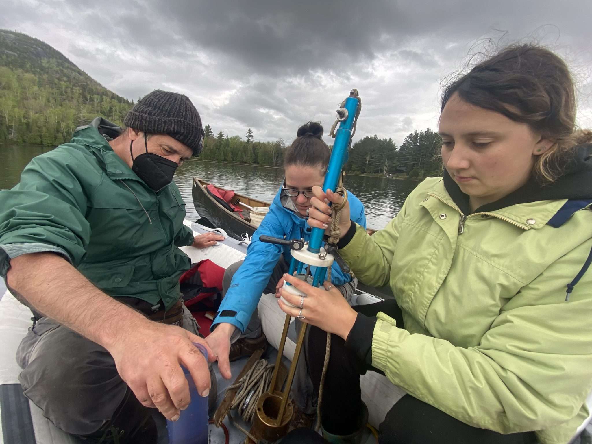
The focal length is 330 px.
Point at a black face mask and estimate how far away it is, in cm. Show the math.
Position in the image: (153, 168)
Endpoints: (129, 148), (170, 182)
Size in the image = sqrt((170 - 129)^2 + (182 - 148)^2) = 53 px
Physical size: about 16.1 cm
Depth = focal length * physical size / size in the image = 330 * 16.1 / 53 = 100.2 cm
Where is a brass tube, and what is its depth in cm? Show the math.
Position in the image: (292, 371)
Endpoints: (277, 424), (303, 323)
Size in the image = sqrt((303 - 277)^2 + (424 - 323)^2) = 104 px
Physical size: about 24.8 cm
Depth = focal length * physical size / size in the image = 330 * 24.8 / 104 = 78.7 cm
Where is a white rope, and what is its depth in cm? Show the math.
Position in the image: (251, 389)
Endpoints: (240, 414), (265, 360)
Size in the image = sqrt((265 - 240)^2 + (414 - 360)^2) = 60 px
Physical size: about 18.7 cm
Depth = focal length * physical size / size in the image = 330 * 18.7 / 60 = 102.8 cm
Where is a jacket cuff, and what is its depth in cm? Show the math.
Position in the image: (362, 338)
Endpoints: (360, 362), (363, 315)
Size in the image = sqrt((363 - 360)^2 + (362 - 315)^2) = 47 px
Physical size: about 9.0 cm
Depth = focal length * physical size / size in the image = 330 * 9.0 / 47 = 63.2 cm
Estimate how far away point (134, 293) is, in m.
0.961
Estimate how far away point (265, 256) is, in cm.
109.4
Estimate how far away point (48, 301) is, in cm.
60.6
